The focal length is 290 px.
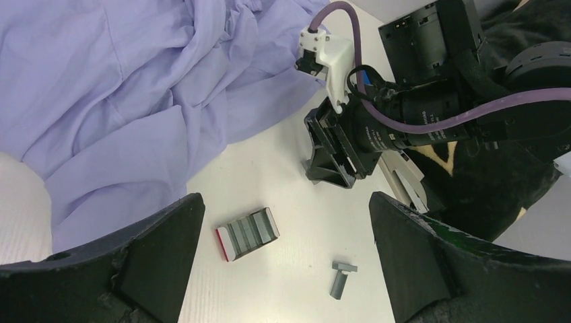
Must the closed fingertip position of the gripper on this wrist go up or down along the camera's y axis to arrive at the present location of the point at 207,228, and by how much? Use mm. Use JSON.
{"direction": "down", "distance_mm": 54}

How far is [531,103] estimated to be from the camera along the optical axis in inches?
7.46

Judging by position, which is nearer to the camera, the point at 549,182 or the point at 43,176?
the point at 43,176

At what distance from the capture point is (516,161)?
18.28 inches

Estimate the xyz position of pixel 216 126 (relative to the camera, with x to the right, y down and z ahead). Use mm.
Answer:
(-80, -40, 317)

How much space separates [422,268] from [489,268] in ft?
0.107

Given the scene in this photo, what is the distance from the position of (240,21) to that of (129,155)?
0.694 feet

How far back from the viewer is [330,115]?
0.962ft

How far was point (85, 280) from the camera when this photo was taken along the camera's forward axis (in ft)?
0.206

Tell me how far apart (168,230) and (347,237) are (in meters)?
0.360

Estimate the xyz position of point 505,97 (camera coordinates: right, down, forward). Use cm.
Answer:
(14.9, -4.5, 19.9)

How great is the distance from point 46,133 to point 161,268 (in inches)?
7.49

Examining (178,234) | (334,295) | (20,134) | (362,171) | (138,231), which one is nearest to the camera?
(138,231)

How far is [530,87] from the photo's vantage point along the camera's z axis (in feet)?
0.643

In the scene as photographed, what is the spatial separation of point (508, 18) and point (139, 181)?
0.708 m

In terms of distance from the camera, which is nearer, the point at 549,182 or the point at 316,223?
the point at 316,223

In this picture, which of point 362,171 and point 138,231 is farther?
point 362,171

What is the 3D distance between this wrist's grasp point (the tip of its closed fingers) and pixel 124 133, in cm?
15.1

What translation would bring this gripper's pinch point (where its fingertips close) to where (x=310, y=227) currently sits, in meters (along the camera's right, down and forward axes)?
(0.030, 0.070, 0.249)

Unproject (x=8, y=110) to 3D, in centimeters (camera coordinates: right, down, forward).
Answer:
(-19.8, -3.6, 20.3)

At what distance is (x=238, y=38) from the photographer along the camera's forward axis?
34.5 cm

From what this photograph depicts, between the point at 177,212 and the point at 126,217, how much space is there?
0.135 metres

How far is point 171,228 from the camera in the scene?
10.8 centimetres

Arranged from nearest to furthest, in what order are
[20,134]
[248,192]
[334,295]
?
[20,134] → [248,192] → [334,295]

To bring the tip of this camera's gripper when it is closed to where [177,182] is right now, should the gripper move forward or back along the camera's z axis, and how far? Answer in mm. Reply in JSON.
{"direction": "forward", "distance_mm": 95}

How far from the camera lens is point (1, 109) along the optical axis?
0.202 metres

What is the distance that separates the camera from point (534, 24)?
0.512 m
